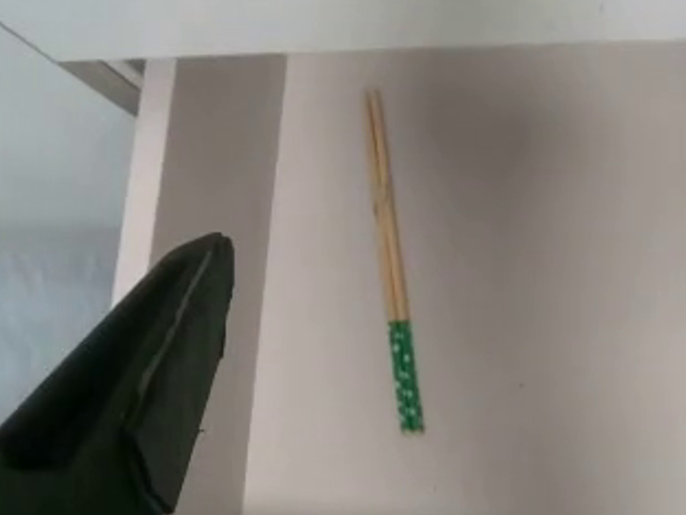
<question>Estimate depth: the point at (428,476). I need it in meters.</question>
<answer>It's roughly 0.440 m from the lens.</answer>
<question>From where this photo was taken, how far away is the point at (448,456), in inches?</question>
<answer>The point at (448,456) sits about 17.3 in away.</answer>
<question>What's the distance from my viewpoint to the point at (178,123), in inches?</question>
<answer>Depth: 15.4 in.</answer>
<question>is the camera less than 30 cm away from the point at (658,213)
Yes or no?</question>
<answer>No.</answer>
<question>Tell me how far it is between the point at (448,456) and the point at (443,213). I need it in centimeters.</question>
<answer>Approximately 15.7 cm.</answer>
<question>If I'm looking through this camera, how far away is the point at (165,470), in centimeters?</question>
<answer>Roughly 9.4 cm from the viewpoint.</answer>
